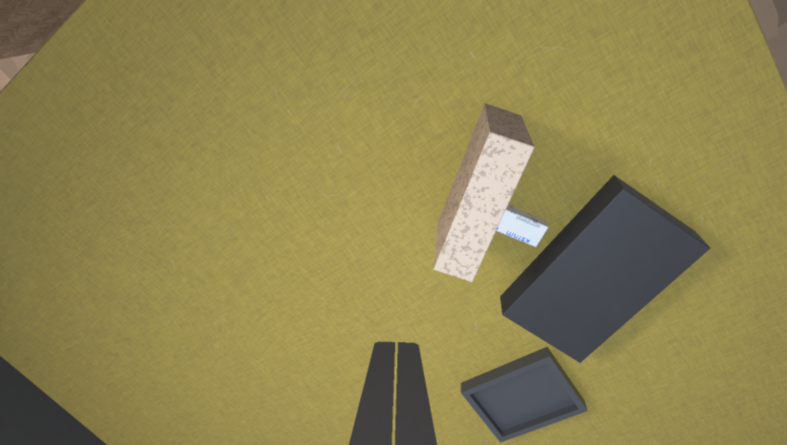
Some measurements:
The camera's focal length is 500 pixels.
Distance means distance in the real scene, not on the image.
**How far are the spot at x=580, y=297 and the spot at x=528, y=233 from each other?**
7.7 cm

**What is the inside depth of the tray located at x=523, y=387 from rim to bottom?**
0.9 cm

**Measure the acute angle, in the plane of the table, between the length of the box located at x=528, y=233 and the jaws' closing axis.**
20 degrees

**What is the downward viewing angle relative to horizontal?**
63 degrees

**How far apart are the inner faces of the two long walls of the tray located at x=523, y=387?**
7.3 cm

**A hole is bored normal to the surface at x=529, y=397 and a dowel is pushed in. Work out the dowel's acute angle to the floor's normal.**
0 degrees

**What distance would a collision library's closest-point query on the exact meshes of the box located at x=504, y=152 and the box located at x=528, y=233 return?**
0.6 cm

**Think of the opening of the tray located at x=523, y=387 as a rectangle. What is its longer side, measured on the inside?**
9.4 cm

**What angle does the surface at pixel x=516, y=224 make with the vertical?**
90 degrees

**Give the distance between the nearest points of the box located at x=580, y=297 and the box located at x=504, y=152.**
6.7 cm

